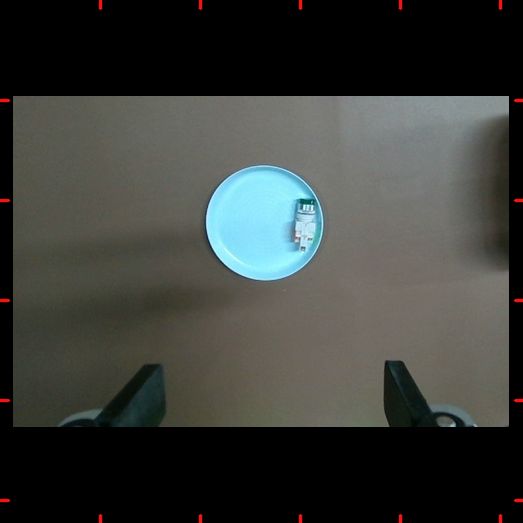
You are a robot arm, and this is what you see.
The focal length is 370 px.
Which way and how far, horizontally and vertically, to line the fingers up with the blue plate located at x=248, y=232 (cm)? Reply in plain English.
The planar move that aligns the end effector with the blue plate located at x=248, y=232 is 7.2 centimetres to the left and 2.0 centimetres up.
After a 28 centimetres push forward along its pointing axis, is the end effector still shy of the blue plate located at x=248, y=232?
Yes
